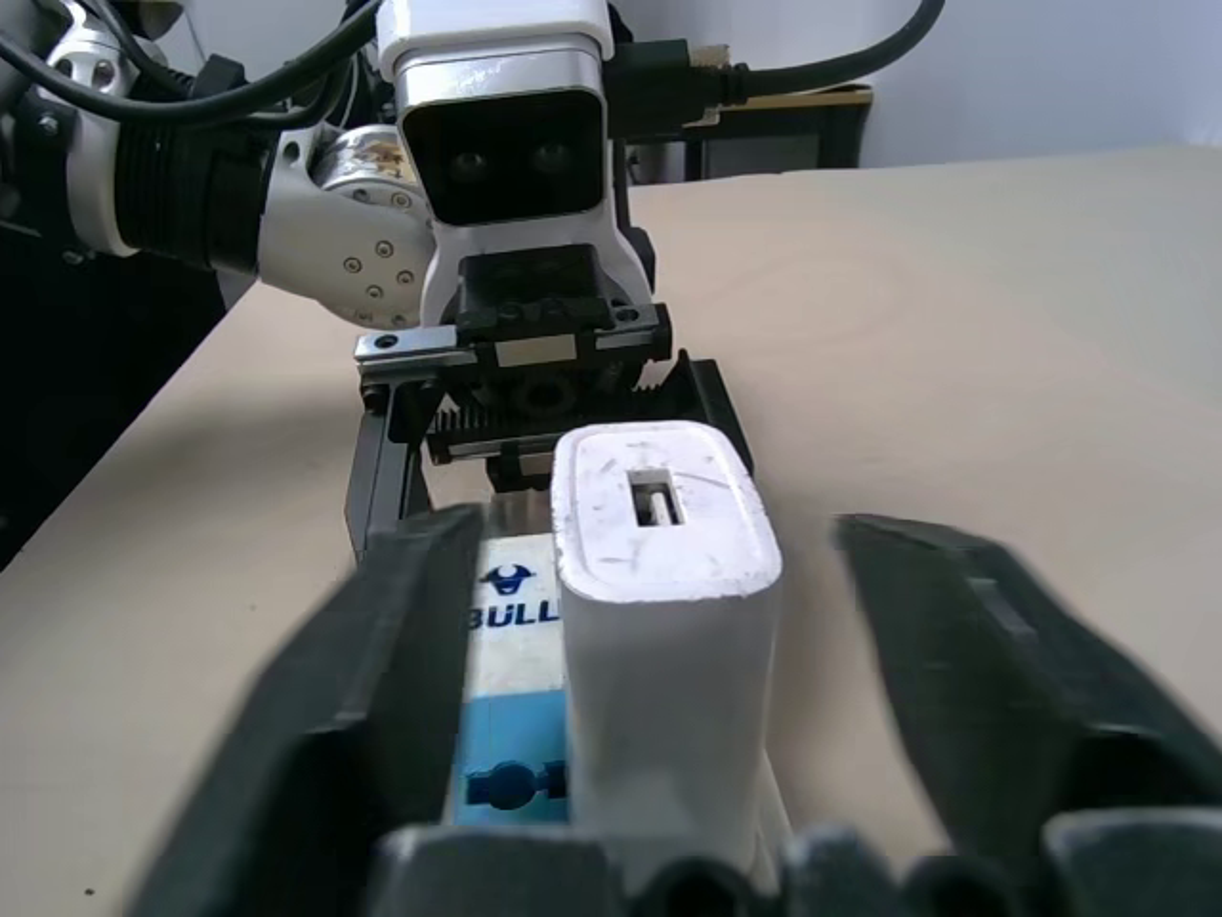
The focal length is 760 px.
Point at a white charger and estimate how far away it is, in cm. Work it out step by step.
Pixel: (669, 554)
Opposite edges: (565, 659), (773, 646)
Size in pixels = √((773 − 565)² + (659 − 646)²) = 208 px
Real size ≈ 2.3 cm
Depth = focal length × real size / size in pixels = 760 × 2.3 / 208 = 8.4 cm
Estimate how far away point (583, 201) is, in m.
0.175
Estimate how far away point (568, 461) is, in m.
0.099
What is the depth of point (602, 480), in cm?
9.5
